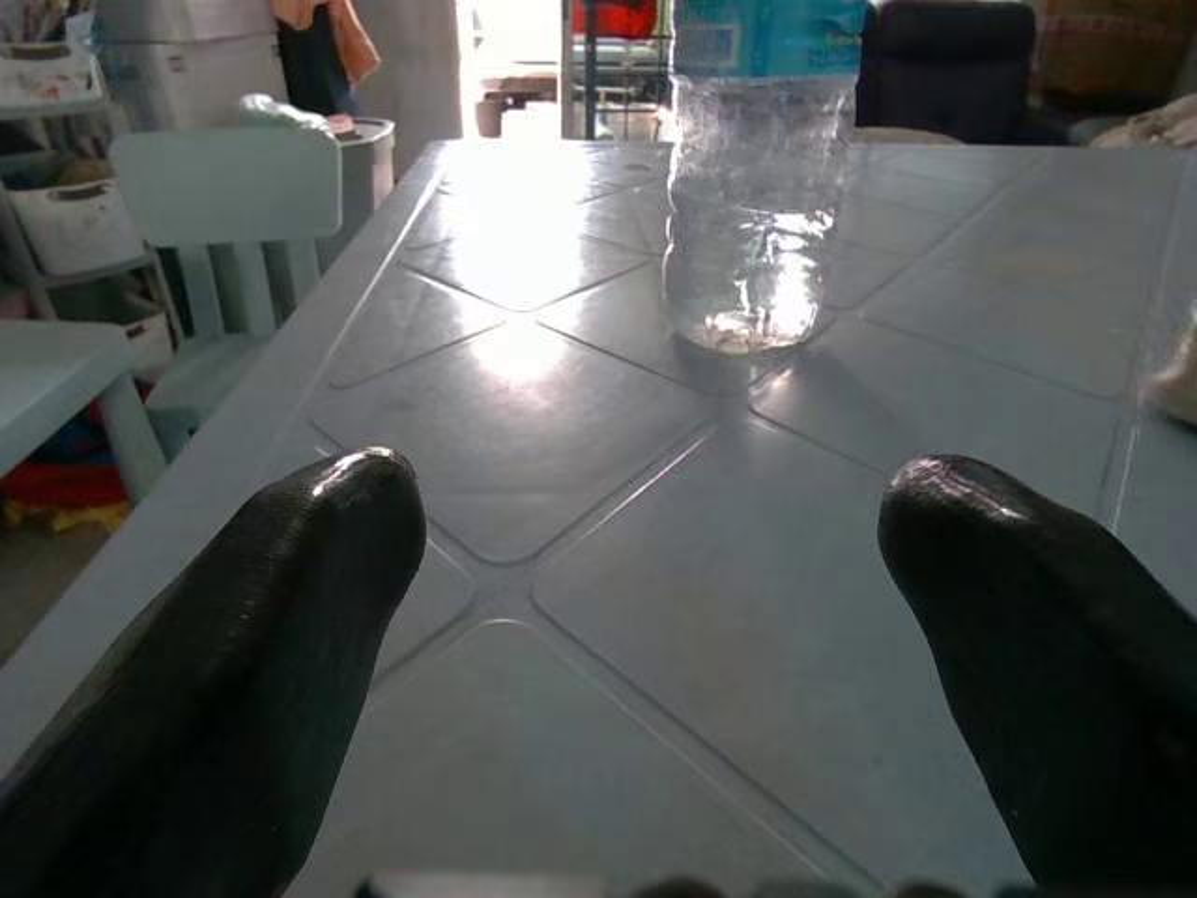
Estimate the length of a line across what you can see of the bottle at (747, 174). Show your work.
Actual span ≈ 6.3 cm
Edges: (670, 172), (841, 178)
Apparent span = sqrt((841 - 670)^2 + (178 - 172)^2) = 171 px
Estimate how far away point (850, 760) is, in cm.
14.0
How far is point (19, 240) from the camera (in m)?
1.268
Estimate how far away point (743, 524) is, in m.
0.202
